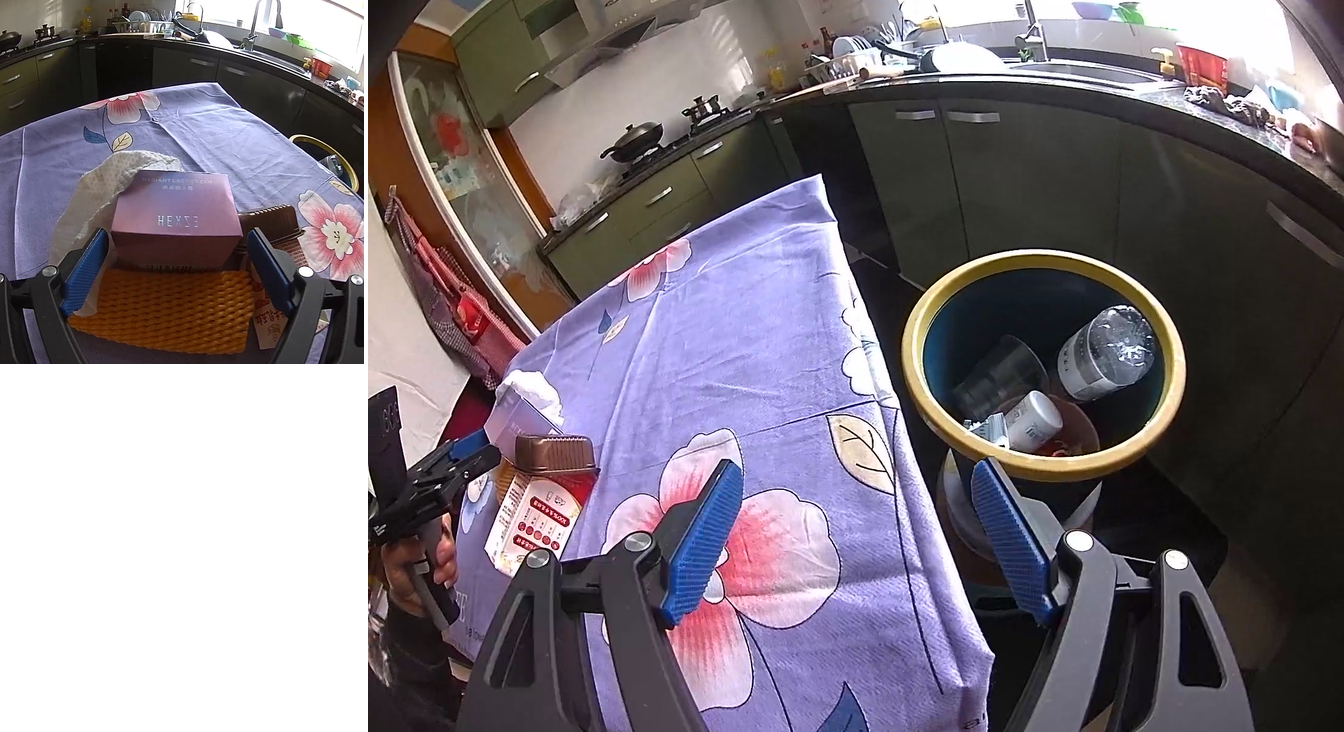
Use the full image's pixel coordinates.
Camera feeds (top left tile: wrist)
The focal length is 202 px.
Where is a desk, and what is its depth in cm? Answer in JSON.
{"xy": [211, 134], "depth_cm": 33.2}
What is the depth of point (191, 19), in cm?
116.4
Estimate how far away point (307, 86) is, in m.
0.605
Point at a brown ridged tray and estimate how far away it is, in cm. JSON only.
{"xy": [274, 226], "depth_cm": 13.6}
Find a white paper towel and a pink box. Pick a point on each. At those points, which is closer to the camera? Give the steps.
White paper towel: at (104, 187), depth ≈ 14.0 cm
Pink box: at (176, 213), depth ≈ 11.9 cm
Depths: 11.9 < 14.0
Answer: pink box
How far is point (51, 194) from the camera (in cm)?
21.0
